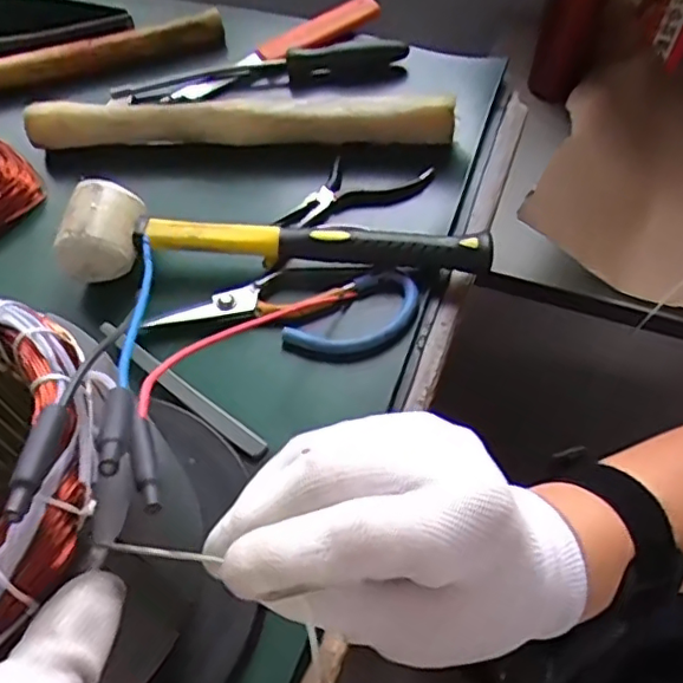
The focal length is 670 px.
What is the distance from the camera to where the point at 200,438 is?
382 millimetres

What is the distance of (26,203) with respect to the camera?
1.667 feet

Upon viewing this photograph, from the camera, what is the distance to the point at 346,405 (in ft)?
1.306

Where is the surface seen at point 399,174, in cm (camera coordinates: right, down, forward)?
(4.7, -13.3, 53.3)

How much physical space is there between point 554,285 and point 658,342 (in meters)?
0.118

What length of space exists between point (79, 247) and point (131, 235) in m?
0.035

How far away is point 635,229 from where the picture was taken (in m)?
1.027

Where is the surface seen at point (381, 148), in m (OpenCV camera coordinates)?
(0.031, -0.151, 0.523)

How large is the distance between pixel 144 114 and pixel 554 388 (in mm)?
512

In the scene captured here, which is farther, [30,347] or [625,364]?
[625,364]

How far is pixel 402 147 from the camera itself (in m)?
0.519

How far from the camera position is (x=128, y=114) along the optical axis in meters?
0.512

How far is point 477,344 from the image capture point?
0.744 metres

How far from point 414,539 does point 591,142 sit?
0.791 meters

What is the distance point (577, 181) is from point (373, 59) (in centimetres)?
49.1

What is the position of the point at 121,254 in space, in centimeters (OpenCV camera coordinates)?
(-14.2, -5.6, 43.0)

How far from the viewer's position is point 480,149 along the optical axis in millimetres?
503

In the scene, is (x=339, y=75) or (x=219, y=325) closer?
(x=219, y=325)

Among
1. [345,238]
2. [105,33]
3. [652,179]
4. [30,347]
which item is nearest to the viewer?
[30,347]

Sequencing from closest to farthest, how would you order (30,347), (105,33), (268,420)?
1. (30,347)
2. (268,420)
3. (105,33)

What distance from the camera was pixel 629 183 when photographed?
92.5 cm

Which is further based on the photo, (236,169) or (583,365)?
(583,365)

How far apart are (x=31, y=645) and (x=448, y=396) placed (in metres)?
0.656
